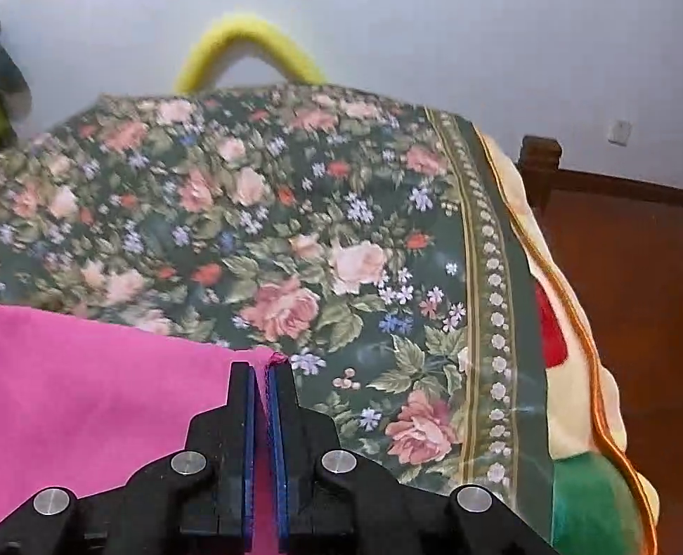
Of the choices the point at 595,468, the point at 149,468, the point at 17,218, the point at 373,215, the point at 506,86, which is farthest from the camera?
the point at 506,86

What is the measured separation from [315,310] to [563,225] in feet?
4.072

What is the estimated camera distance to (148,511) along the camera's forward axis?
60 millimetres

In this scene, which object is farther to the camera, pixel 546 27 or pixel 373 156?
pixel 546 27

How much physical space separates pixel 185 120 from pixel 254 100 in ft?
0.338

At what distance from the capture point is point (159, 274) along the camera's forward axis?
0.451 m

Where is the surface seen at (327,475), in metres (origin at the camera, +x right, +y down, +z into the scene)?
(-0.001, 0.037, 0.075)

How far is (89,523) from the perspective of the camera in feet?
0.192

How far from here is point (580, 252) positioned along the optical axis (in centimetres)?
123.7

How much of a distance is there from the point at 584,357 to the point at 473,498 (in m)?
0.289

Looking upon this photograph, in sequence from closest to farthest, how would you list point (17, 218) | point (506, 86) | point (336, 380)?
point (336, 380) < point (17, 218) < point (506, 86)

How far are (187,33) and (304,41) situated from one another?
0.363 m

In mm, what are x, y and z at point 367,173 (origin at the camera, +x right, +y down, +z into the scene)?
(29, -108, 445)

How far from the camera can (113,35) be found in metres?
1.104

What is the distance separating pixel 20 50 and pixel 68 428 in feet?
5.456

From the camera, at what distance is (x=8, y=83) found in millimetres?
1115

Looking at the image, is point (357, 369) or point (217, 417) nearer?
point (217, 417)

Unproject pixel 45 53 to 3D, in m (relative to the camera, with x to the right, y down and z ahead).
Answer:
(-1.005, -0.814, 1.119)

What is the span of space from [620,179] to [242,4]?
1.456 m

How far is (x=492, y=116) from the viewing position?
130.3cm

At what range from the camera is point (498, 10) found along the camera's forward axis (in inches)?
40.89

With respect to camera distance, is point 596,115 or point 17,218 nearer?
point 17,218

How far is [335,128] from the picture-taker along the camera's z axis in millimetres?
511
